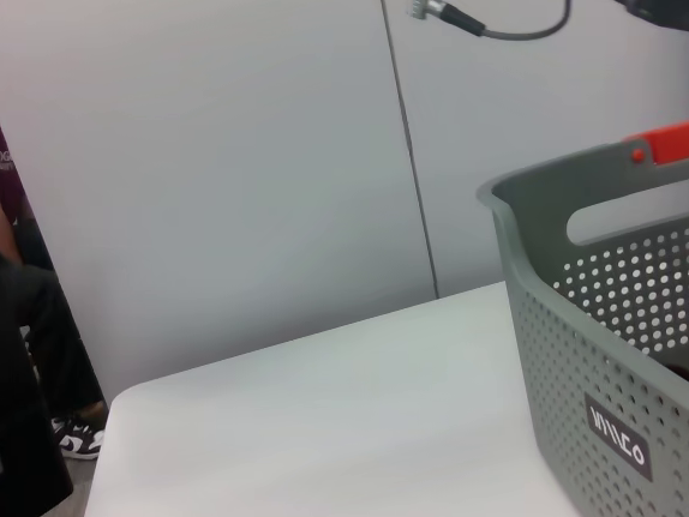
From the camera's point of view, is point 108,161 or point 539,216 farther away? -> point 108,161
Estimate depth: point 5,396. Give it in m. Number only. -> 0.73
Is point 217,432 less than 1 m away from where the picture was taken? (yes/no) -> Yes.
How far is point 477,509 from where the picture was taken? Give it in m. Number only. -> 0.47
